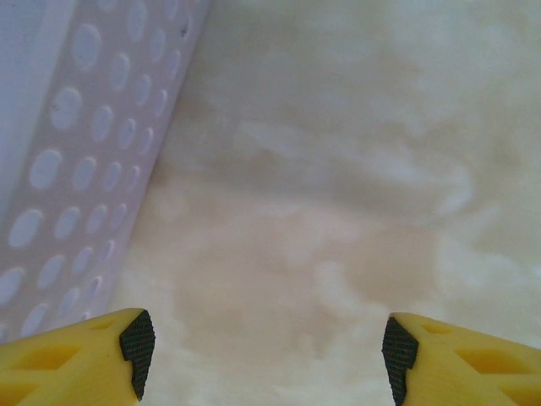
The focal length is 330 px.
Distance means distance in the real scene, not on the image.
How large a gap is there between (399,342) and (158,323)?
0.340ft

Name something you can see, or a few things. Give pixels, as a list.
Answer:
- lilac basket (68, 152)

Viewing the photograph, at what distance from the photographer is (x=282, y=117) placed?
0.458 ft

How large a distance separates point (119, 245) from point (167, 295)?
30 mm

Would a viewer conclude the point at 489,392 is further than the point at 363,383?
No

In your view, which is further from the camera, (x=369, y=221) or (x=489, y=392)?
(x=369, y=221)

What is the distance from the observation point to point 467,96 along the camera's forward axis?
0.438ft

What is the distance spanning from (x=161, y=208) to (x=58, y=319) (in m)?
0.056

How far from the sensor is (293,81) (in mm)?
139

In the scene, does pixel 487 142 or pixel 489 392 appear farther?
pixel 487 142

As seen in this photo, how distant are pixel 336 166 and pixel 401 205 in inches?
1.22

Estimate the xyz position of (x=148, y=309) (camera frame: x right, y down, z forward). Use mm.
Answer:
(-51, 46, 146)

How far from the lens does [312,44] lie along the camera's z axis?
0.138 m

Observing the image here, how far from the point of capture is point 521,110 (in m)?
0.132

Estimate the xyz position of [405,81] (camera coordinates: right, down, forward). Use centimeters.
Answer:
(5.8, -5.1, 13.5)

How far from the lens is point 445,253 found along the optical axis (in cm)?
13.5

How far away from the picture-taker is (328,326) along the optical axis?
14.0 centimetres

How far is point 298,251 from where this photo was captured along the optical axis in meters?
0.140
